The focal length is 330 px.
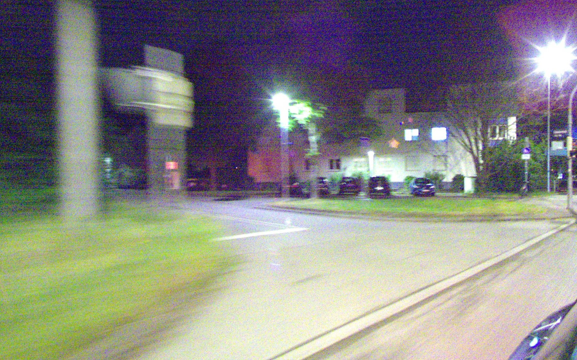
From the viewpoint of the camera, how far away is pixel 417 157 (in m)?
36.2

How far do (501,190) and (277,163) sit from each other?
73.1ft

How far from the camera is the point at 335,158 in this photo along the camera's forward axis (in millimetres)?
38003

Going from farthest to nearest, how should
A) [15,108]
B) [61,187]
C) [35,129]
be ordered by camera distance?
[35,129]
[15,108]
[61,187]

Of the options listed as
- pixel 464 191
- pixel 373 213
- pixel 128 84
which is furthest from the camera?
pixel 464 191

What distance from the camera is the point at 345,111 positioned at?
740 inches

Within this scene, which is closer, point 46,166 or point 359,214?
point 46,166

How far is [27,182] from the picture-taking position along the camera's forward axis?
30.1ft

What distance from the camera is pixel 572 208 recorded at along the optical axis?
577 inches

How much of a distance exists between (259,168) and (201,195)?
42.0 ft

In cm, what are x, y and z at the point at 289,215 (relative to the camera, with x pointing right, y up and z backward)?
(4, -153, -1489)

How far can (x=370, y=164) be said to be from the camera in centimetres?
3703

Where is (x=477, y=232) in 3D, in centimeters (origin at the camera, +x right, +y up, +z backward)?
(501, -134, -895)

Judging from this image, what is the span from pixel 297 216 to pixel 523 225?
7965mm

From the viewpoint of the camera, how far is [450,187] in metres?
34.8

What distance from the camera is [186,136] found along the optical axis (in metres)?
30.1

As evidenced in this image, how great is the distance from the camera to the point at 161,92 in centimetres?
537

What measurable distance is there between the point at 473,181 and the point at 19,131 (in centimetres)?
3067

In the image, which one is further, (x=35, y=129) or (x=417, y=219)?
(x=417, y=219)

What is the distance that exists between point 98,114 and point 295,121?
11.8 m

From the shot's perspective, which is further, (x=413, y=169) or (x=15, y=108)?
(x=413, y=169)

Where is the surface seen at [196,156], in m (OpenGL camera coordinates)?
(-8.84, 2.16, -31.23)

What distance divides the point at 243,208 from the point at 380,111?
2422 centimetres
